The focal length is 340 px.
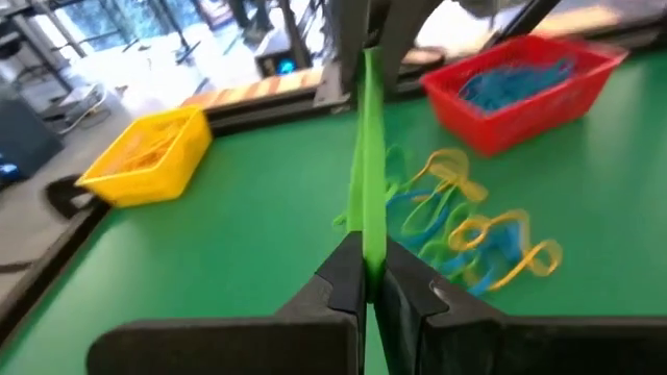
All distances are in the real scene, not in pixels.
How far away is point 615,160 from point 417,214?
17.8 cm

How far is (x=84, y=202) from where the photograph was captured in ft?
1.475

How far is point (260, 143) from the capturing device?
0.471 meters

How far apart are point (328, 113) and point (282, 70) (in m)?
1.632

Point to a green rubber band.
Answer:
[364,156]

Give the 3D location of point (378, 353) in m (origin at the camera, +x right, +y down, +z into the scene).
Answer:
(0.028, 0.109, 0.225)

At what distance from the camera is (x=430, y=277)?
2.88 inches

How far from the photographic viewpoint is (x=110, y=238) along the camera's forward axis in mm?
396

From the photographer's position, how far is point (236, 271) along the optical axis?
0.310 m

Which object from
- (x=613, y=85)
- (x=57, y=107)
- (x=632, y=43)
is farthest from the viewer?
(x=57, y=107)

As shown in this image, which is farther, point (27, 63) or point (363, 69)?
point (27, 63)

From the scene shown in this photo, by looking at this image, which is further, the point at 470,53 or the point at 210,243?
the point at 470,53

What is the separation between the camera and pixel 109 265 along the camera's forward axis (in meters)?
0.361

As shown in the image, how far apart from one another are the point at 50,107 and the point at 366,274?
4.372m

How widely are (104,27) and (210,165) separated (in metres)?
4.219

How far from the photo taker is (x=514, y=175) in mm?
310

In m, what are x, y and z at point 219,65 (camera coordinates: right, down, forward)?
(-1.189, -1.274, 3.405)

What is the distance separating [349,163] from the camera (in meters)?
0.386
